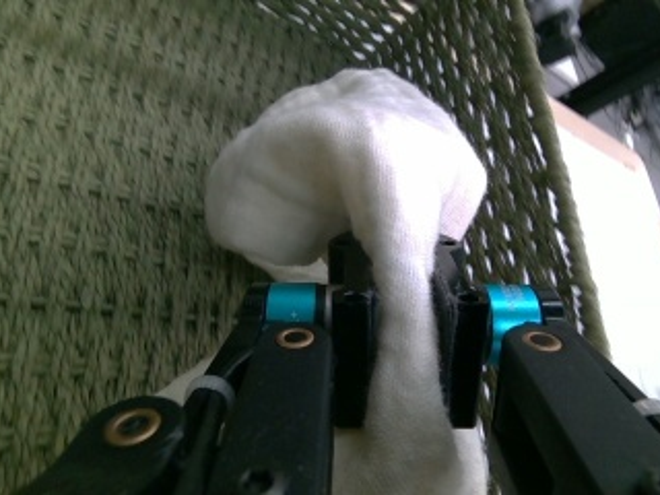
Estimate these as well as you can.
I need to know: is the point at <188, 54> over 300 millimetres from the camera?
no
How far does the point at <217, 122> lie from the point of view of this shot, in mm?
226 millimetres
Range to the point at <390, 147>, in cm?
9.4 centimetres
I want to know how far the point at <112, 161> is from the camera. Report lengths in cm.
19.2 centimetres
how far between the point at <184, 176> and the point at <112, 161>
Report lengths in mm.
30 millimetres
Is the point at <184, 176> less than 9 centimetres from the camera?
no
